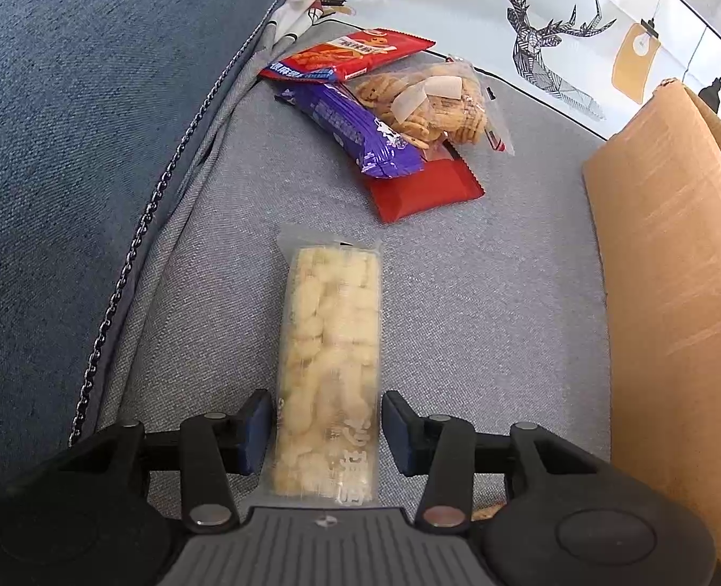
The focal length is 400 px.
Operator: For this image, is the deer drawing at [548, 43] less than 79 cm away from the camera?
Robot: Yes
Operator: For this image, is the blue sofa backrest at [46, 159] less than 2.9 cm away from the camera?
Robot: No
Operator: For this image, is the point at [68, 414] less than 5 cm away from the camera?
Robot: No
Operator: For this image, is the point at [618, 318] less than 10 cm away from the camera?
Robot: No
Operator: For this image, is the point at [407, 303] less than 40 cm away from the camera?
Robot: Yes
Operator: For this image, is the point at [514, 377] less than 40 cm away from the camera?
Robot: Yes
